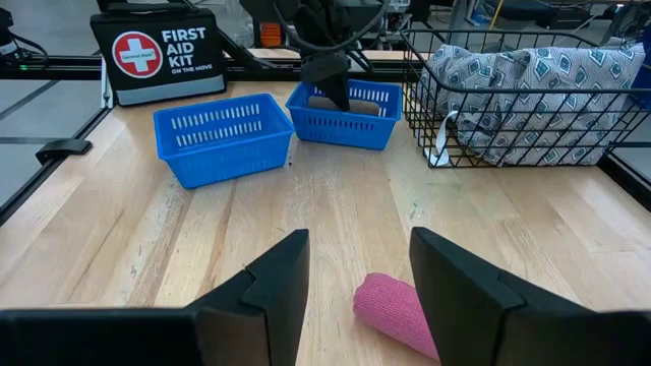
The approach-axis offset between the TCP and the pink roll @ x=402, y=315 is 9.7 cm.
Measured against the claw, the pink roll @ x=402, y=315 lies right.
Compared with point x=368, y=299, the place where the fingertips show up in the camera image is higher.
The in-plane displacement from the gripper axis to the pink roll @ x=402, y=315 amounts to 4.3 cm right and 11.9 cm down.
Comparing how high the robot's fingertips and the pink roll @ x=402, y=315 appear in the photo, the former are higher.
